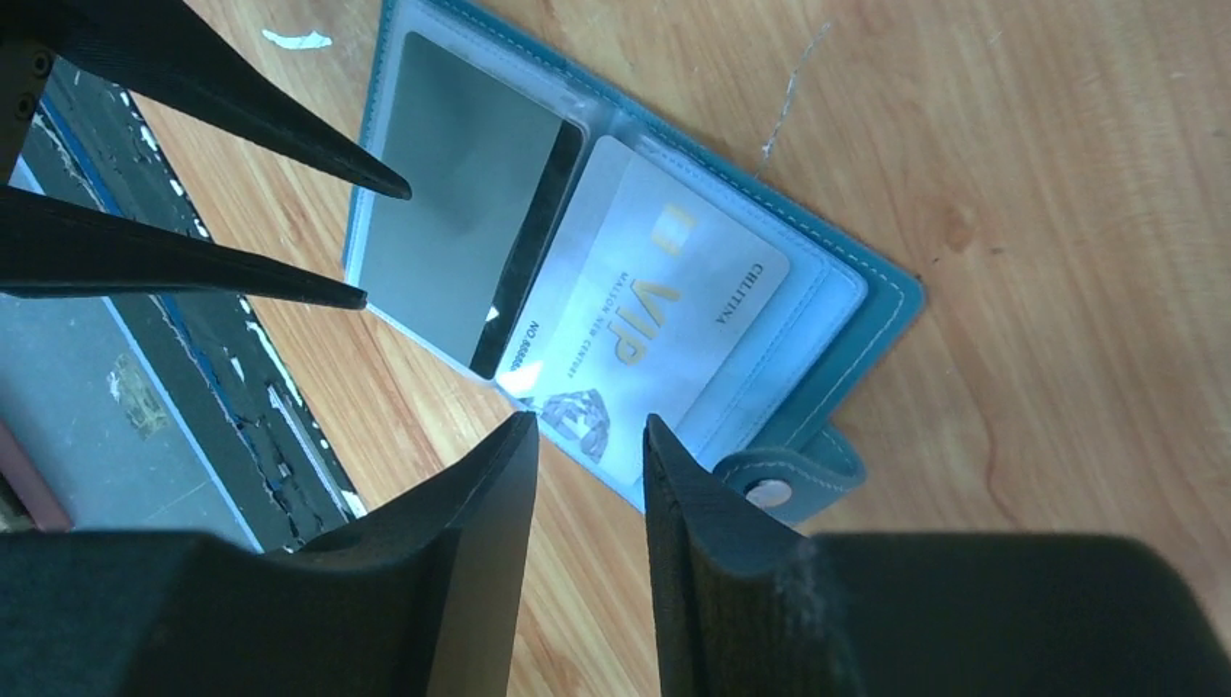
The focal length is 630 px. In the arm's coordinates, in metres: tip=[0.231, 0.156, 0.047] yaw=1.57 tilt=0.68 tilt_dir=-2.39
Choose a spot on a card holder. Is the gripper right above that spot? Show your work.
Card holder: pixel (754, 429)
Where the gripper would land: (633, 385)
Offset right in the picture ≈ 0.034 m
Offset up in the picture ≈ -0.004 m
Picture right, in the arm's axes = (cos(yaw), sin(yaw)) = (cos(1.57), sin(1.57)) = (0.001, 1.000)
Picture up, in the arm's axes = (-sin(yaw), cos(yaw)) = (-1.000, 0.001)
Move = offset right * picture right + offset up * picture up = 0.034 * (0.001, 1.000) + (-0.004) * (-1.000, 0.001) = (0.004, 0.034) m
Goal = tip + move = (0.231, 0.156) + (0.004, 0.034) = (0.235, 0.190) m
Distance to move = sqrt(0.004^2 + 0.034^2) = 0.034 m
Lined up (within 0.02 m)? 0.034 >= 0.02, so no
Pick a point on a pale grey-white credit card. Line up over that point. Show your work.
Pale grey-white credit card: pixel (659, 276)
Where the gripper would land: (633, 385)
Offset right in the picture ≈ 0.008 m
Offset up in the picture ≈ 0.032 m
Picture right, in the arm's axes = (cos(yaw), sin(yaw)) = (cos(1.57), sin(1.57)) = (0.001, 1.000)
Picture up, in the arm's axes = (-sin(yaw), cos(yaw)) = (-1.000, 0.001)
Move = offset right * picture right + offset up * picture up = 0.008 * (0.001, 1.000) + 0.032 * (-1.000, 0.001) = (-0.032, 0.008) m
Goal = tip + move = (0.231, 0.156) + (-0.032, 0.008) = (0.199, 0.164) m
Distance to move = sqrt((-0.032)^2 + 0.008^2) = 0.033 m
Lined up before moving (within 0.02 m)? 0.033 >= 0.02, so no
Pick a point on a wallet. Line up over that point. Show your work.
Wallet: pixel (617, 282)
Where the gripper would land: (633, 385)
Offset right in the picture ≈ -0.004 m
Offset up in the picture ≈ 0.029 m
Picture right, in the arm's axes = (cos(yaw), sin(yaw)) = (cos(1.57), sin(1.57)) = (0.001, 1.000)
Picture up, in the arm's axes = (-sin(yaw), cos(yaw)) = (-1.000, 0.001)
Move = offset right * picture right + offset up * picture up = -0.004 * (0.001, 1.000) + 0.029 * (-1.000, 0.001) = (-0.029, -0.004) m
Goal = tip + move = (0.231, 0.156) + (-0.029, -0.004) = (0.202, 0.152) m
Distance to move = sqrt((-0.029)^2 + (-0.004)^2) = 0.029 m
Lined up before moving (within 0.02 m)? 0.029 >= 0.02, so no
